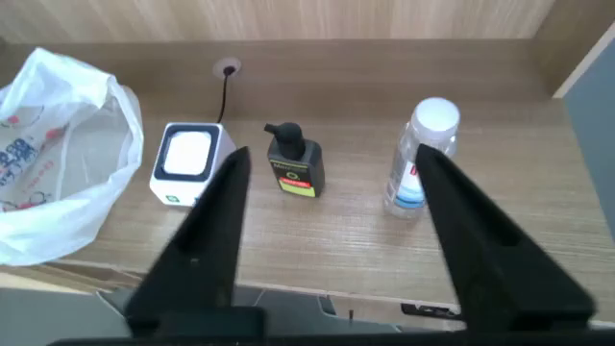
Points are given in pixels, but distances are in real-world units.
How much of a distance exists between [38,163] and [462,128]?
0.743 metres

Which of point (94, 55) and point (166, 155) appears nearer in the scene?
point (166, 155)

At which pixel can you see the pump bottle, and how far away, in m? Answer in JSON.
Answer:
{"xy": [292, 168], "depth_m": 0.402}

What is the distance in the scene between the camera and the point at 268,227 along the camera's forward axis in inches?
18.31

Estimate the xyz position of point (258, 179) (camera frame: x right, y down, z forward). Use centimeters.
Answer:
(-7.8, 1.2, 50.5)

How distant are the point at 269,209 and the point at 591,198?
1.540ft

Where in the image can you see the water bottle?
[408, 183]

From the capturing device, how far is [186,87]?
2.049 ft

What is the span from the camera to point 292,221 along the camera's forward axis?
1.532 ft

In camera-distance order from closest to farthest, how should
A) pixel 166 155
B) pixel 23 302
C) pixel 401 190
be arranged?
pixel 401 190 < pixel 166 155 < pixel 23 302

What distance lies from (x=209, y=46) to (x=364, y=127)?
0.385 meters

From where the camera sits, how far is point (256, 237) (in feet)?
1.506

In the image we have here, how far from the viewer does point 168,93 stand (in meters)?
0.619

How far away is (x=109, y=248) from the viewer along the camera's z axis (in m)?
0.467

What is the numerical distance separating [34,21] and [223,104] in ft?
1.598

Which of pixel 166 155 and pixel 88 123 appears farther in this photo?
pixel 88 123

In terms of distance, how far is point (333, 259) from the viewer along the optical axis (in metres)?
0.437

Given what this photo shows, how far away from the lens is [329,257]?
43.8 centimetres

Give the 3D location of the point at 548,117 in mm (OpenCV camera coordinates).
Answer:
(402, -90, 522)
